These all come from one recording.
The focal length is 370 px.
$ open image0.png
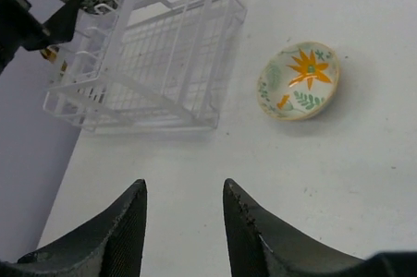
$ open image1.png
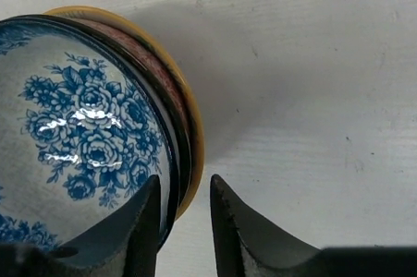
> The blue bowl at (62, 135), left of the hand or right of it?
left
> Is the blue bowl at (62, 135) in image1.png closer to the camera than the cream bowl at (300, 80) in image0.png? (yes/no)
yes
